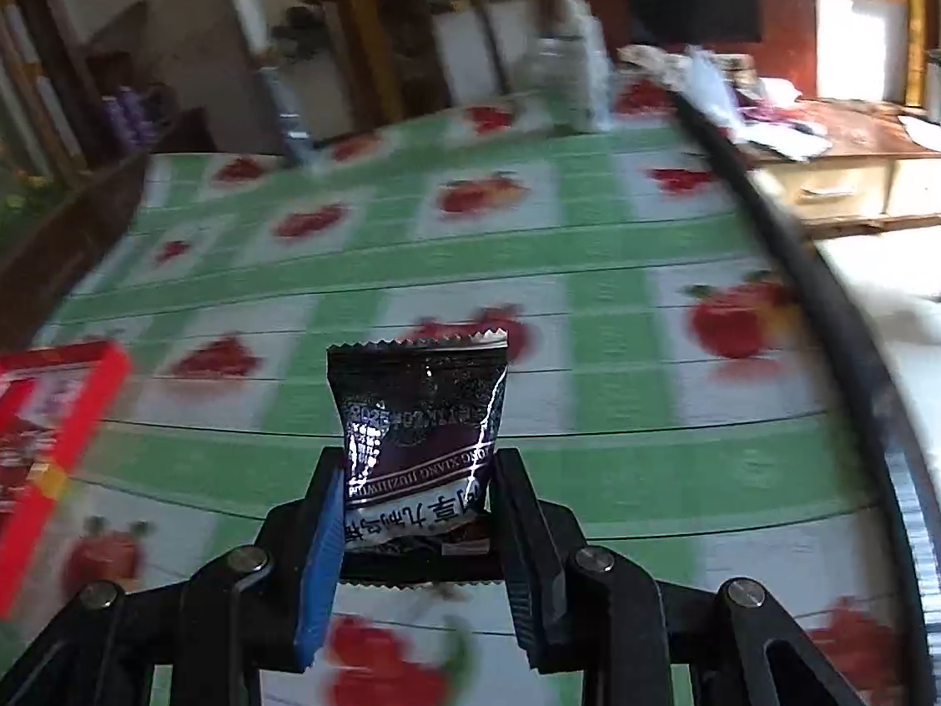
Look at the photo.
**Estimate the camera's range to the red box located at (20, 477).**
Roughly 29.6 cm

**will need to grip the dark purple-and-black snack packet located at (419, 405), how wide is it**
Roughly 3.4 cm

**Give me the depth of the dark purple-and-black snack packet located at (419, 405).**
Roughly 11.9 cm

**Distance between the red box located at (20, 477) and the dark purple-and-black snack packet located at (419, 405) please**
Roughly 36.9 cm

